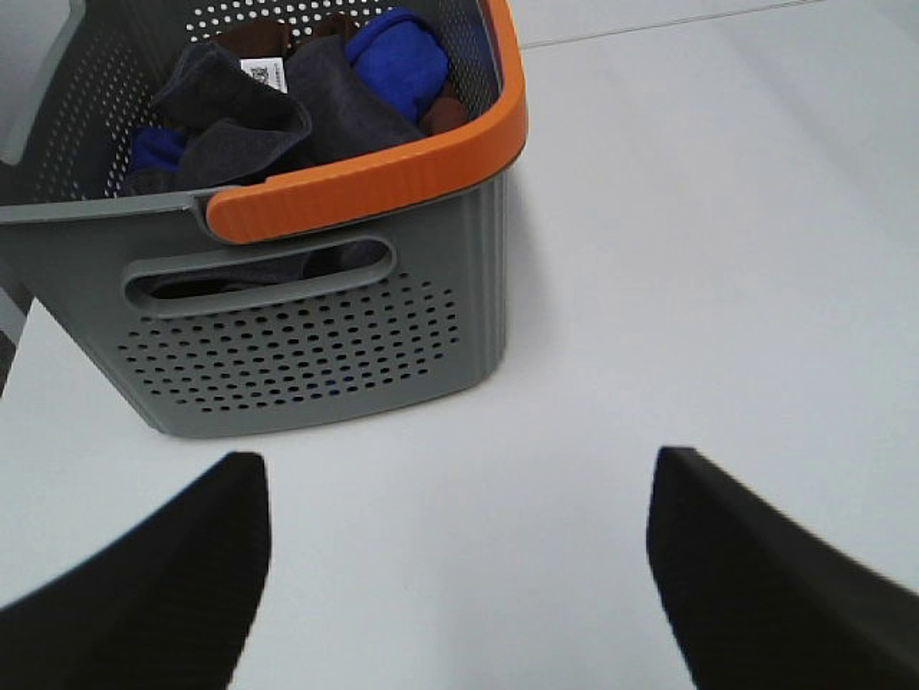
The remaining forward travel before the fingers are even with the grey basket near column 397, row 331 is 24.2 cm.
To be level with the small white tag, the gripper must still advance 36.5 cm.
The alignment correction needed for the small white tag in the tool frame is 11.2 cm to the left and 5.6 cm up.
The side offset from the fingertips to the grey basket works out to 2.8 cm to the left.
